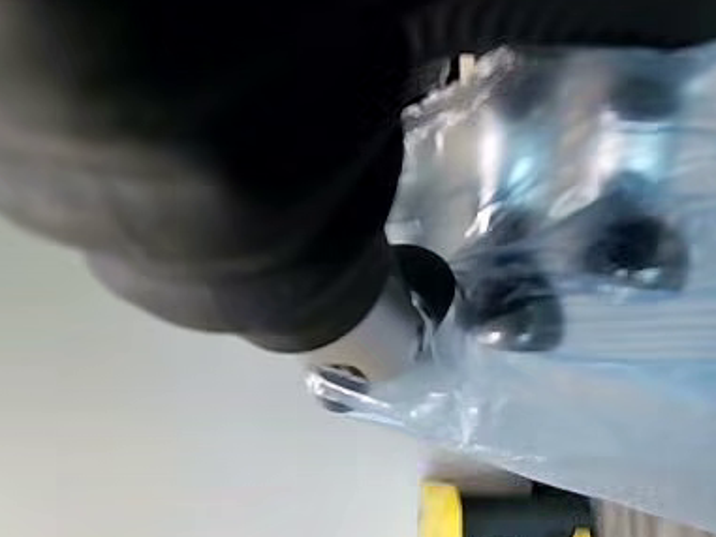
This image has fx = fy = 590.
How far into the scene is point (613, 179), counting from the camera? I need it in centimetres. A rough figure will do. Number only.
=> 21
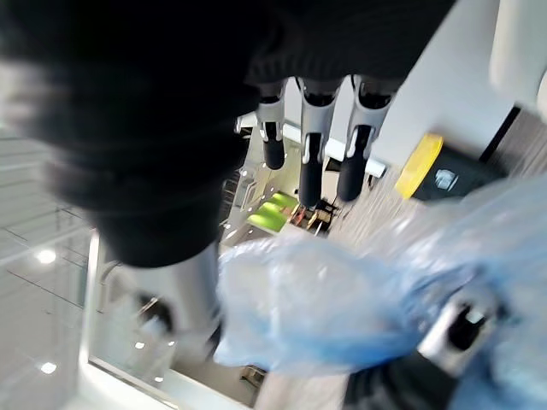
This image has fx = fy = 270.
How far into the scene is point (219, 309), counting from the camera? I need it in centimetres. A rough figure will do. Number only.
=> 16
